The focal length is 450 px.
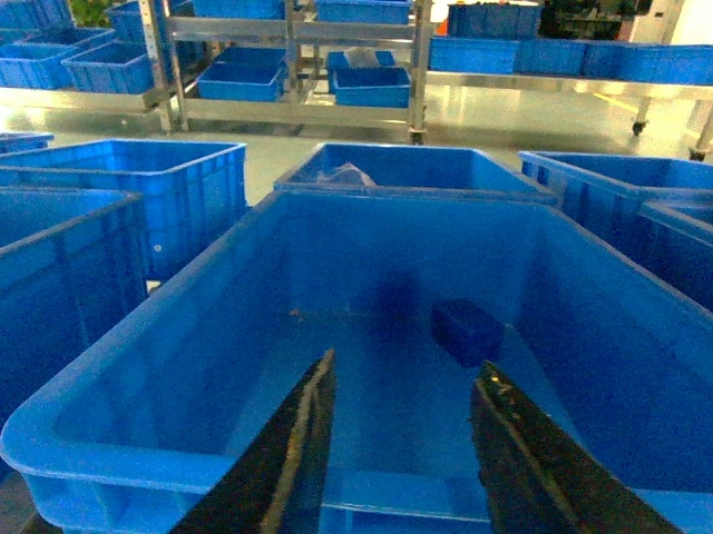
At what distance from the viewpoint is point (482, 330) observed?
18.10 inches

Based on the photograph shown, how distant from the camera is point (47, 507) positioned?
0.175m

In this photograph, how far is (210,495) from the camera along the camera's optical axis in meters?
0.064

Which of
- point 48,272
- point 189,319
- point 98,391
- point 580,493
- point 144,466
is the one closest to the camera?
point 580,493

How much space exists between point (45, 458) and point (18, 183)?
2.003 ft

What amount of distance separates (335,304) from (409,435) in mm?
227

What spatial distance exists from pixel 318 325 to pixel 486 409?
0.463 meters

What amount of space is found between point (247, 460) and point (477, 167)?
2.951 feet

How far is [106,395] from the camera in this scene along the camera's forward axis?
0.189 meters

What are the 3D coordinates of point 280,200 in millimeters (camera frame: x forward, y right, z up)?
(497, -95, 85)

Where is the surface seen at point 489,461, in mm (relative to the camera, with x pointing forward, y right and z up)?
(86, 24, -35)

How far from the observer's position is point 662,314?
289mm

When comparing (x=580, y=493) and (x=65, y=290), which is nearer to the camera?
(x=580, y=493)

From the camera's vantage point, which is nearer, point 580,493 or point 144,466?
point 580,493

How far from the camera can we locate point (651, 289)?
30.1cm

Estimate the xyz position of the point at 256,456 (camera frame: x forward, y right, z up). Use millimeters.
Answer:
(69, -17, -28)

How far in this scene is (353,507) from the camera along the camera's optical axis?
0.141 meters

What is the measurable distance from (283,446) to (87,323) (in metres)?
0.415

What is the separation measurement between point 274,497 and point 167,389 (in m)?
0.209

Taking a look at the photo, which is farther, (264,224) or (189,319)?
(264,224)

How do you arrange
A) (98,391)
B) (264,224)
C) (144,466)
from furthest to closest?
1. (264,224)
2. (98,391)
3. (144,466)

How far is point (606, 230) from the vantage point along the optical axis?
0.606 meters

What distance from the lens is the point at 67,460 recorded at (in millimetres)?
149
